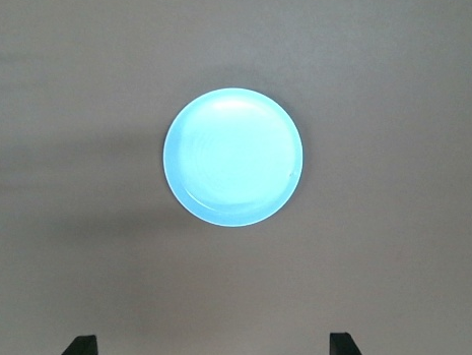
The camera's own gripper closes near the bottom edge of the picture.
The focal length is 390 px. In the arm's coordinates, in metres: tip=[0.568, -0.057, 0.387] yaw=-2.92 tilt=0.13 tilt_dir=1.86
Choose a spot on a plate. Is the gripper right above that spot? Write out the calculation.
Plate: pixel (232, 156)
Spot straight below the gripper: (226, 174)
Error right in the image ~ 0.009 m
Error up in the image ~ 0.025 m
Image right, in the arm's axes = (cos(yaw), sin(yaw)) = (cos(-2.92), sin(-2.92)) = (-0.976, -0.220)
Image up, in the arm's axes = (-sin(yaw), cos(yaw)) = (0.220, -0.976)
Move = error right * image right + error up * image up = 0.009 * (-0.976, -0.220) + 0.025 * (0.220, -0.976) = (-0.003, -0.026) m
Target = tip + move = (0.568, -0.057) + (-0.003, -0.026) = (0.565, -0.083) m
Distance to move = sqrt((-0.003)**2 + (-0.026)**2) = 0.026 m
Lined up (within 0.02 m)? 0.026 >= 0.02, so no
